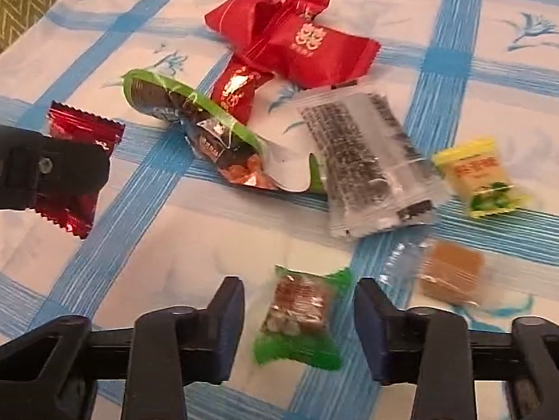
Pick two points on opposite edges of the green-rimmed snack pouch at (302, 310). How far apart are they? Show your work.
Physical size ≈ 3.2 cm
Edge pixels: (297, 360), (307, 273)
Apparent size = sqrt((307 - 297)^2 + (360 - 273)^2) = 88 px
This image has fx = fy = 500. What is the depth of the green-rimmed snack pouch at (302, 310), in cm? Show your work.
Distance from the camera = focal length * physical size / apparent size = 500 * 3.2 / 88 = 18.2 cm
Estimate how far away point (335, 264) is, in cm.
19.5
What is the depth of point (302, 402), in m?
0.158
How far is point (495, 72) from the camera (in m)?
0.266
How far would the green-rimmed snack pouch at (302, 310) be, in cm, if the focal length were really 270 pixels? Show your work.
Distance from the camera = focal length * physical size / apparent size = 270 * 3.2 / 88 = 9.8 cm
